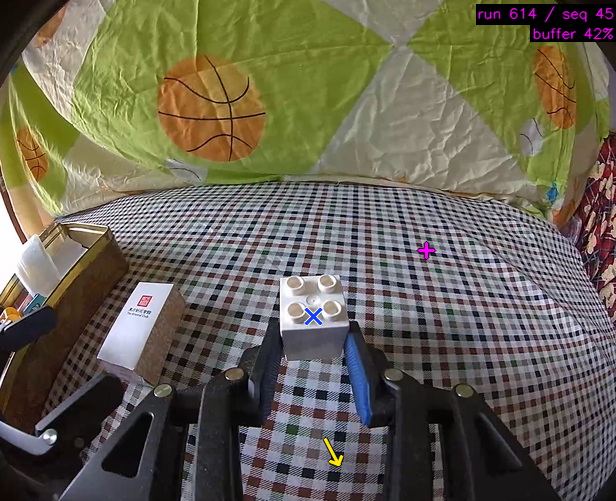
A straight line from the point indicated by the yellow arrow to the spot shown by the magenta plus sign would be 203 mm long.
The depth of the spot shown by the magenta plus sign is 222 mm.
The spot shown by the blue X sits 104 mm from the camera.
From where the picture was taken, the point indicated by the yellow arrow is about 88 mm away.
